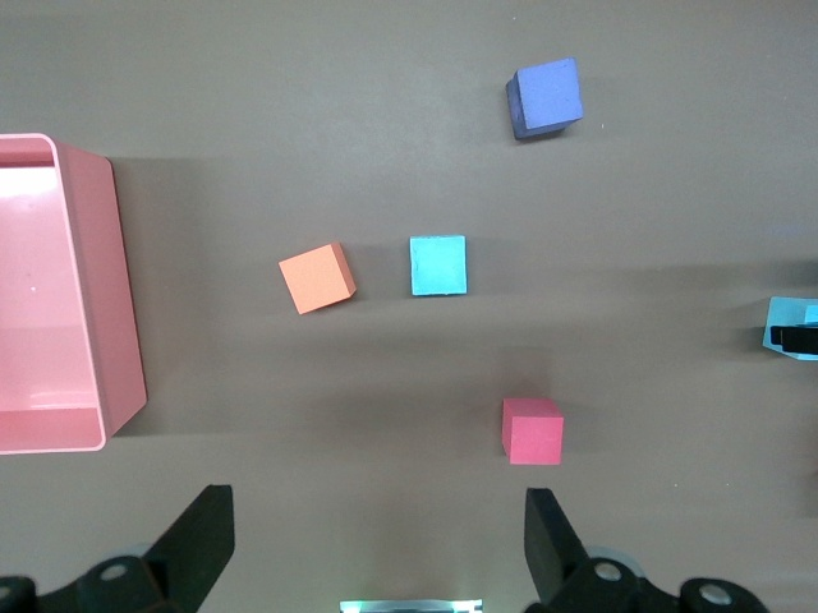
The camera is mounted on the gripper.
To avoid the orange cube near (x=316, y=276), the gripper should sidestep right.
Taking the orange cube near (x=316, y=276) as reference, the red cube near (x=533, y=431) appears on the right side in the photo.
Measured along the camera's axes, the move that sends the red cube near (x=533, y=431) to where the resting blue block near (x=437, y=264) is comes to 110 mm to the left, 185 mm up and 31 mm back.
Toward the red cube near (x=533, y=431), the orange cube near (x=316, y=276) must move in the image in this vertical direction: down.
